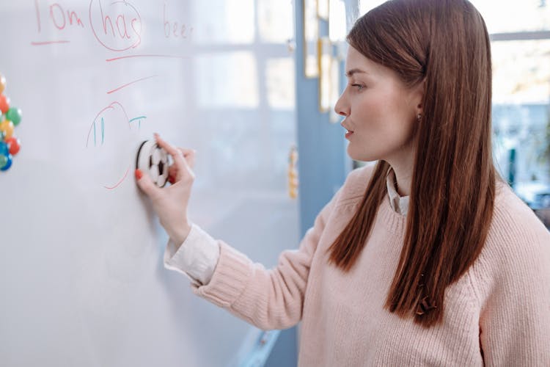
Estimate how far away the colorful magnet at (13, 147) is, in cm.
52.1
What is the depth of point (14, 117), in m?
0.519
